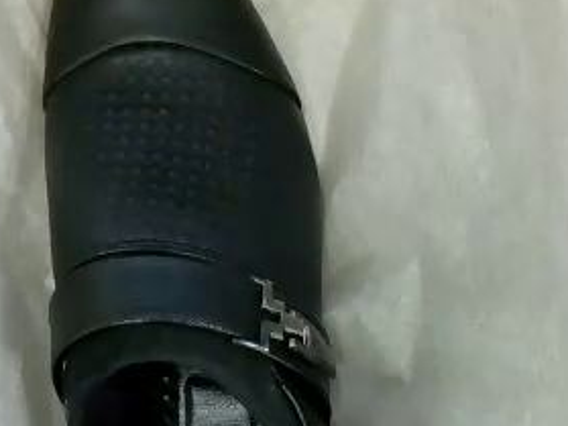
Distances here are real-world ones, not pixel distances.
pixel <74, 145> / pixel <487, 215> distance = 0.11m
pixel <60, 282> distance from pixel <381, 261> = 0.10m
farther from camera (pixel <381, 261> vs pixel <231, 215>) = pixel <381, 261>
estimated depth of pixel <432, 74> = 0.21m
